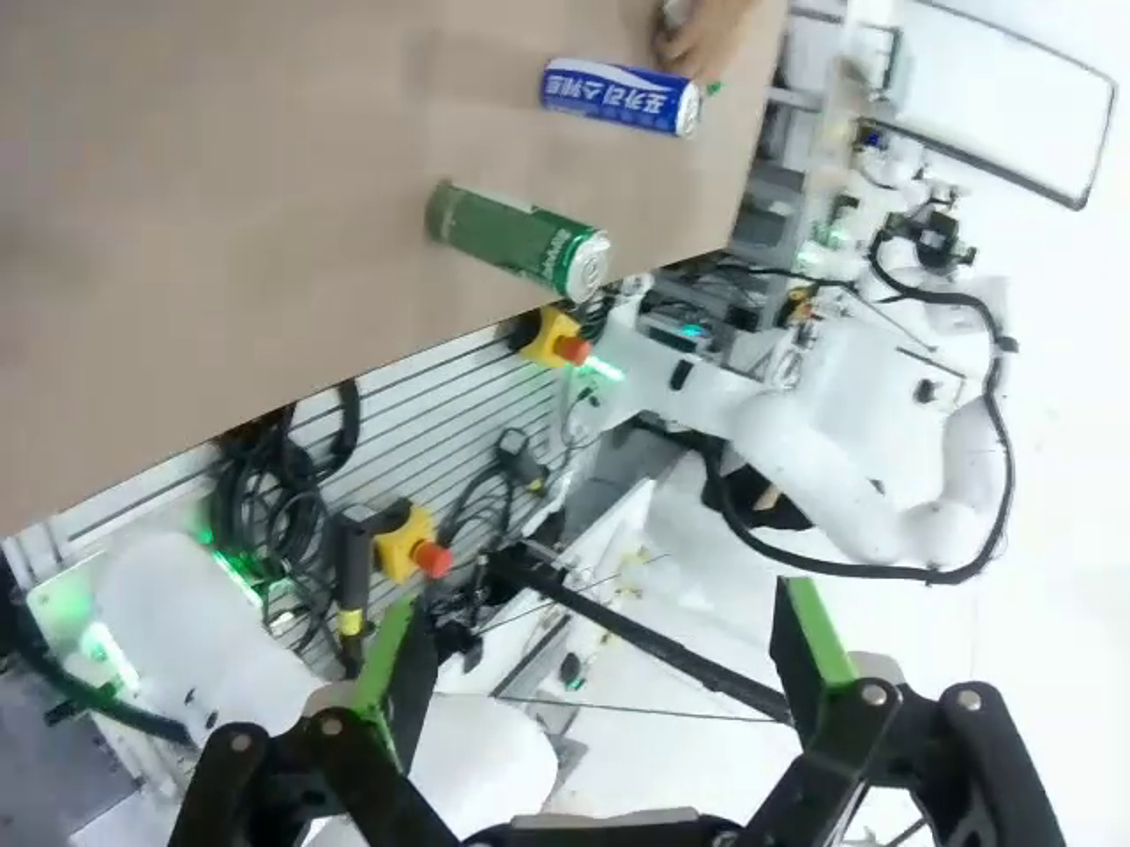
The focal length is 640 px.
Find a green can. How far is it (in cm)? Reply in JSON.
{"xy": [555, 251], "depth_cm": 40.7}
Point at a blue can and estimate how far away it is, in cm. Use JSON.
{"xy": [625, 96], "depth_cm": 45.5}
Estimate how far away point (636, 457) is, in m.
4.101
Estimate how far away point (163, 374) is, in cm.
31.6
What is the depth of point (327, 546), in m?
0.702
